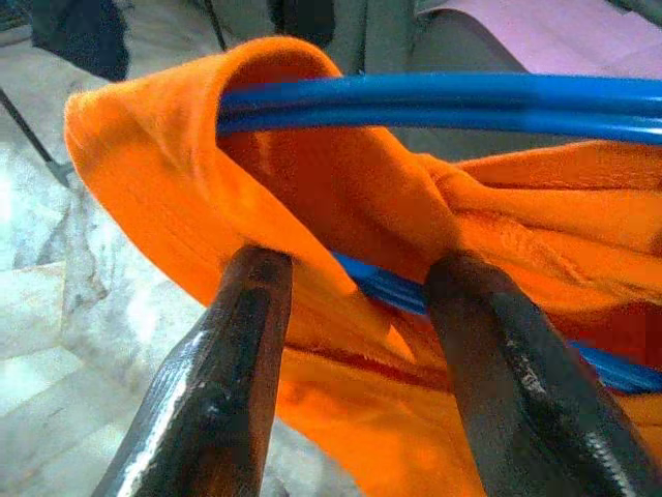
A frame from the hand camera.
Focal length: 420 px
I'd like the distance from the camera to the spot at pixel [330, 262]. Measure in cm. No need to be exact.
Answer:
9 centimeters
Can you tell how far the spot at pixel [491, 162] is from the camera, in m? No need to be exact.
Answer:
0.08 meters
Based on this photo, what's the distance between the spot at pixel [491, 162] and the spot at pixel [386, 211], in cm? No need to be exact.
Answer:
2 centimeters
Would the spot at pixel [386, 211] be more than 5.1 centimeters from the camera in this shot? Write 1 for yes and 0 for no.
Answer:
1
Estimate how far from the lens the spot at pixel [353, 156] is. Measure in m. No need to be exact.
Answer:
0.08 meters
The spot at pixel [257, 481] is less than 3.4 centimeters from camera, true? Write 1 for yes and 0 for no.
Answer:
0
